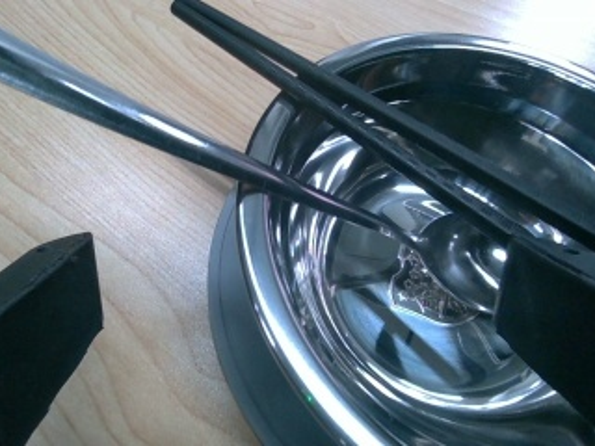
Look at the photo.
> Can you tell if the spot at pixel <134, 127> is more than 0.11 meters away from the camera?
Nope
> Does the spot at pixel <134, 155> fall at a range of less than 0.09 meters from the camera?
Nope
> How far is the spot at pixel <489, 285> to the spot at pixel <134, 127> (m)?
Approximately 0.105 meters
